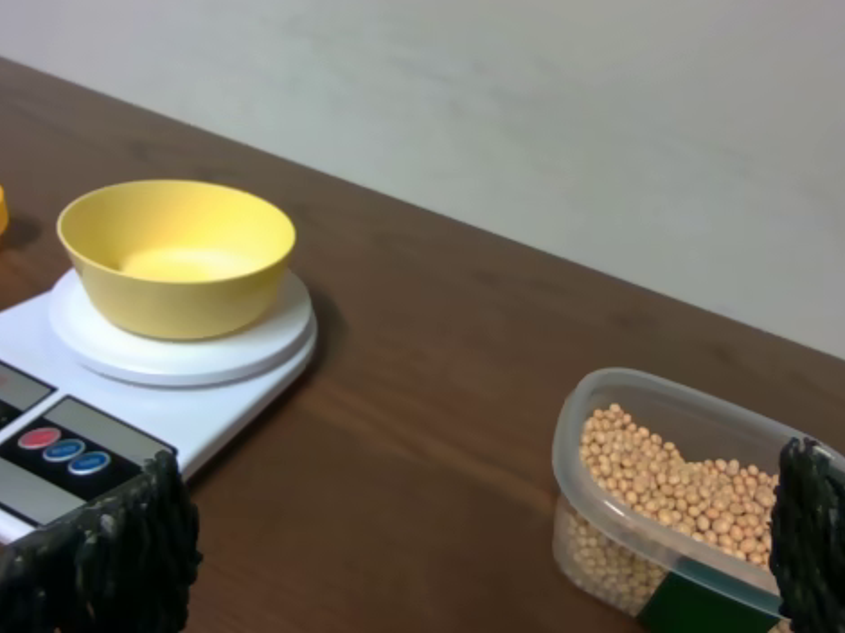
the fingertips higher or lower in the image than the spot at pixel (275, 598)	higher
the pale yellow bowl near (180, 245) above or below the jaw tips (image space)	above
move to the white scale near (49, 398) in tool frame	left by 0.207 m; down by 0.086 m; forward by 0.163 m
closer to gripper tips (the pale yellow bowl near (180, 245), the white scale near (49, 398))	white scale
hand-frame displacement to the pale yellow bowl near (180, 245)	left by 0.181 m; down by 0.043 m; forward by 0.267 m
